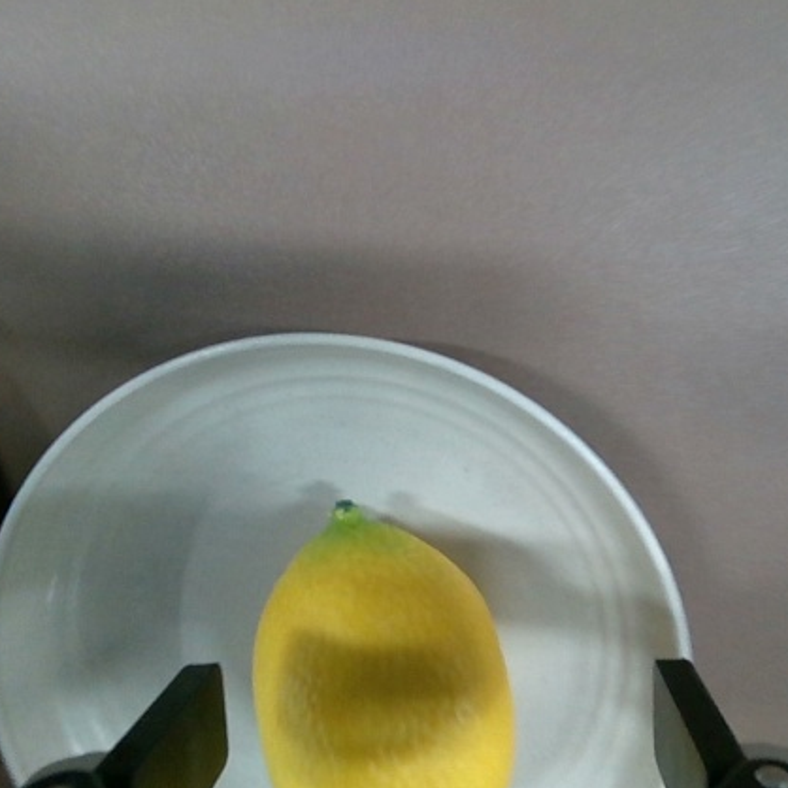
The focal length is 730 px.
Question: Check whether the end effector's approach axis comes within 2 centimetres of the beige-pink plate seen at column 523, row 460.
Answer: No.

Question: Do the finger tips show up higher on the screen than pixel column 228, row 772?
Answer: Yes.

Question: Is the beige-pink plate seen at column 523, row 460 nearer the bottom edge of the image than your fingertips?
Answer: No.

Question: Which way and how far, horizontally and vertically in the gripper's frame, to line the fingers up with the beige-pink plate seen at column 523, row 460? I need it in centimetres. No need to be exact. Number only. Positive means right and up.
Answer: 2, 4

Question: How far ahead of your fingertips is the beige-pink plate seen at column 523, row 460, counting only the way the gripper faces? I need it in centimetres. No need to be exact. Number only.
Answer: 4

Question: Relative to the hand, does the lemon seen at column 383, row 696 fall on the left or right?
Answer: left

